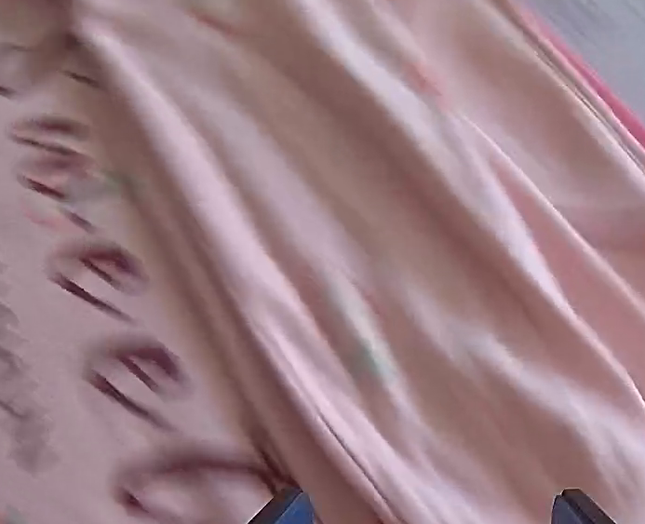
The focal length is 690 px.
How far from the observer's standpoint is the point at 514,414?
8.17 inches

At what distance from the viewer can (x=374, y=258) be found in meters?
0.23

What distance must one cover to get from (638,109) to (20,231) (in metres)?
0.27

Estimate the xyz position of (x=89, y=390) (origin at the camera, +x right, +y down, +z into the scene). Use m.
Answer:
(-0.076, 0.039, 0.215)

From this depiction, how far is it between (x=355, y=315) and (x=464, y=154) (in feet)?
0.25

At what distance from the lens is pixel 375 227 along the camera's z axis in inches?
9.48

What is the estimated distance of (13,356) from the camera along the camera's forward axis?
0.717 ft

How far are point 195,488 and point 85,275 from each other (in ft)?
0.28

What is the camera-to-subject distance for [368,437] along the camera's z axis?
200mm

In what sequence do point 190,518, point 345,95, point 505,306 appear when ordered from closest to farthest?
point 190,518
point 505,306
point 345,95

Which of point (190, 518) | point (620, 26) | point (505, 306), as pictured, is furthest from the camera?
point (620, 26)

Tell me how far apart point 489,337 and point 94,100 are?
0.18 meters

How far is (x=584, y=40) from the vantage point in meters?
0.32

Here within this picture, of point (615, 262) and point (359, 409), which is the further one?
point (615, 262)

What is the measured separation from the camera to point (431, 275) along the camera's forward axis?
0.762 ft

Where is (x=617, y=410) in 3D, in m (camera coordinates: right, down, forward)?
(0.095, 0.047, 0.207)

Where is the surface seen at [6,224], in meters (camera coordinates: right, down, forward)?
(-0.119, -0.016, 0.242)

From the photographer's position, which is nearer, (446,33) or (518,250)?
(518,250)

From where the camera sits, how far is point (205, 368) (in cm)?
22.1

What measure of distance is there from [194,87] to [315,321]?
0.11 metres

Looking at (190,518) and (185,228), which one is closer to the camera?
(190,518)

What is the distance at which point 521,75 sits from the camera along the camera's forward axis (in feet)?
0.92

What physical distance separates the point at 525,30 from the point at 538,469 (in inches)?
7.66
